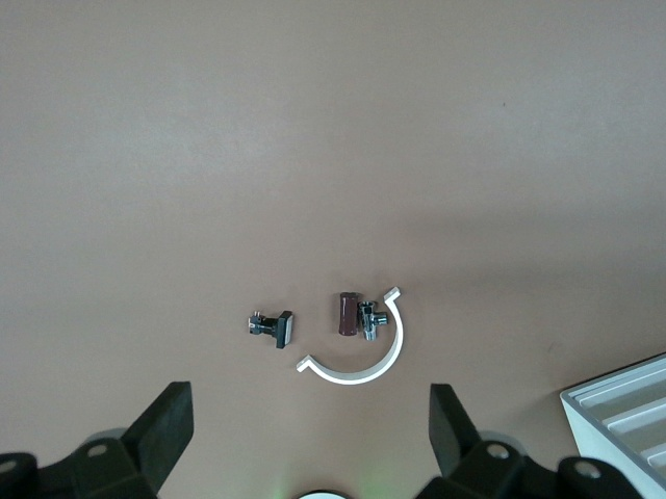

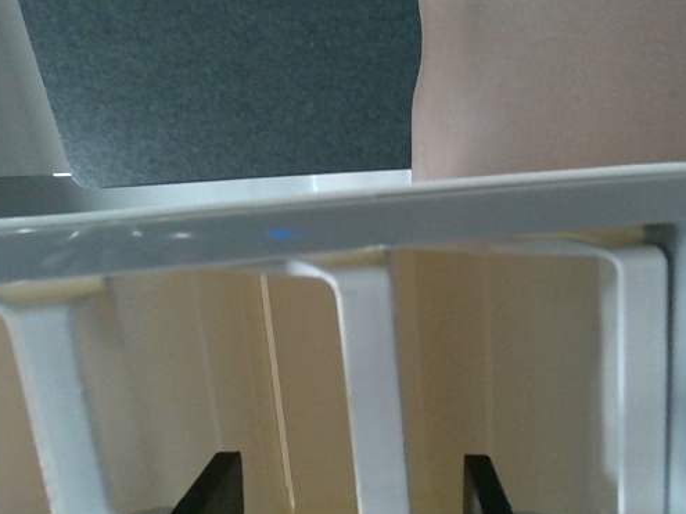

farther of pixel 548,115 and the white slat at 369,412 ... pixel 548,115
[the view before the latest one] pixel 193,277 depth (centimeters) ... 61.4
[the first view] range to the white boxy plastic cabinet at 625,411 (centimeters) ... 62.2
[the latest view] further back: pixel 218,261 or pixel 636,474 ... pixel 636,474
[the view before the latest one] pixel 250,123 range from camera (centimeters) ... 57.1
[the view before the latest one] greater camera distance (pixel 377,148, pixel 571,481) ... pixel 377,148
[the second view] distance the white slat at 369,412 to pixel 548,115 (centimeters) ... 16.9
